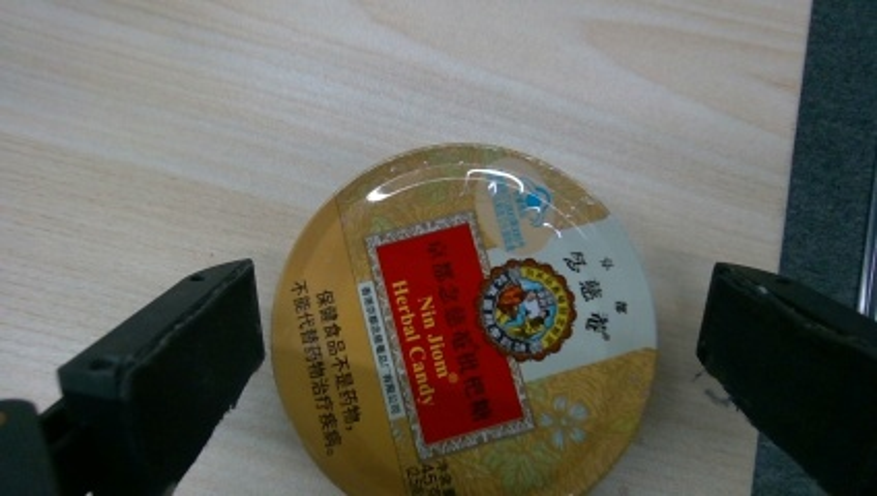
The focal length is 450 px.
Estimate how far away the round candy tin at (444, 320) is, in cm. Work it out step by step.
Physical size ≈ 6.9 cm
Edge pixels: (274, 320), (652, 320)
Size in the image = 652 − 274 = 378 px
Distance = focal length × physical size ÷ size in the image = 450 × 6.9 ÷ 378 = 8.2 cm
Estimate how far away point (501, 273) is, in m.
0.083
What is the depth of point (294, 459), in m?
0.100
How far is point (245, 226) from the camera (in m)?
0.108
